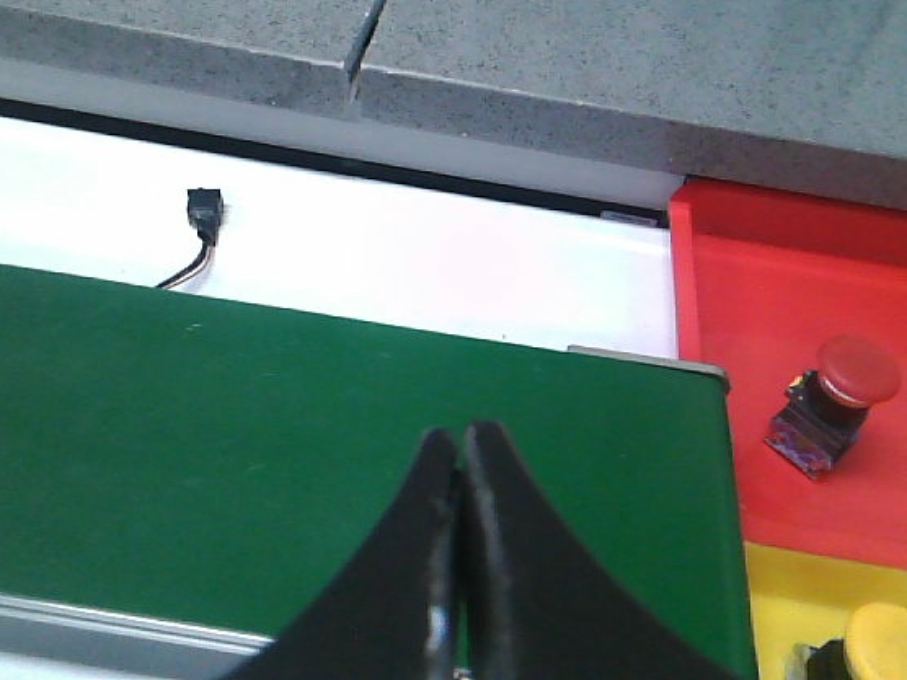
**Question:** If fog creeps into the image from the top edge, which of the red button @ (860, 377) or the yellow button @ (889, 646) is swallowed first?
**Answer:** the red button

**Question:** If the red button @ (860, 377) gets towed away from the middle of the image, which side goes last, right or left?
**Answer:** left

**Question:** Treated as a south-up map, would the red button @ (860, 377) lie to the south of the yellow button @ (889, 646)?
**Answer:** yes

